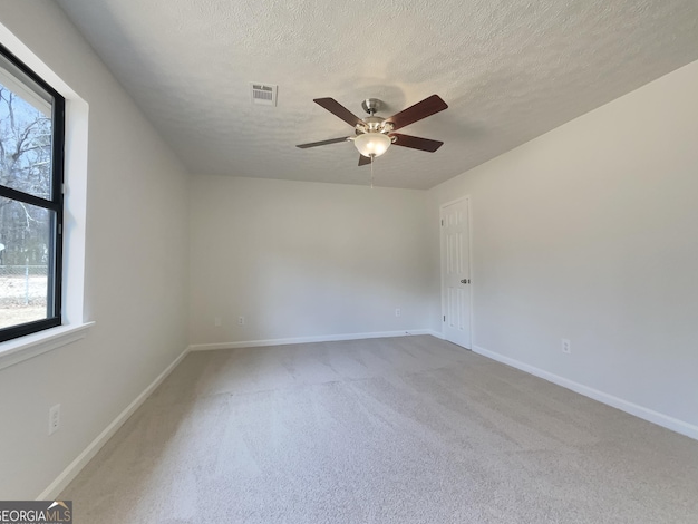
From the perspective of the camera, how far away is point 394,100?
2219 mm

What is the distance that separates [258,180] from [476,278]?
10.8 ft

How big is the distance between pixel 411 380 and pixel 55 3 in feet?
11.4

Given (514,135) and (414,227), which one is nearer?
(514,135)

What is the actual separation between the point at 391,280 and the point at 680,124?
3332mm

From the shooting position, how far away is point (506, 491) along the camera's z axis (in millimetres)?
1444

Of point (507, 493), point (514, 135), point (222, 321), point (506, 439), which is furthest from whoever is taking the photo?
point (222, 321)

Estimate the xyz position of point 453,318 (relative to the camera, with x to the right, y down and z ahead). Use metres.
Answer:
(1.53, 0.82, 4.24)

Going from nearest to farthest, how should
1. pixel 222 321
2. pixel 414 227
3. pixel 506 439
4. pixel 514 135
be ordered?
pixel 506 439
pixel 514 135
pixel 222 321
pixel 414 227

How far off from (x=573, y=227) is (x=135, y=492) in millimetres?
3580

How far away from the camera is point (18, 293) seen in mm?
1323

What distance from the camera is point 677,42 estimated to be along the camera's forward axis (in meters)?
1.68

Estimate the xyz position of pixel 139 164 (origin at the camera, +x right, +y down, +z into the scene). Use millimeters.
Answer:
(-1710, -799, 2363)

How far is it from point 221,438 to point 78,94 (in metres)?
2.18

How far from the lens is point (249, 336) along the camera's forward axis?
13.4ft

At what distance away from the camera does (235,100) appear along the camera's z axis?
7.24 ft

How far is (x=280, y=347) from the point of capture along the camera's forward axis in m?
4.00

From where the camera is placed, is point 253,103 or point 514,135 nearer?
point 253,103

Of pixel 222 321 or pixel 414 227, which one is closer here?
pixel 222 321

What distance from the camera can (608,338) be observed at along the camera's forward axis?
2.35 meters

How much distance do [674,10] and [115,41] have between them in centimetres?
299

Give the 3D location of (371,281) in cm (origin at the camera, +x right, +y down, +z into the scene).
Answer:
(36, 30, 454)

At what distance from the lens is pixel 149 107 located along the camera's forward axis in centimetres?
231
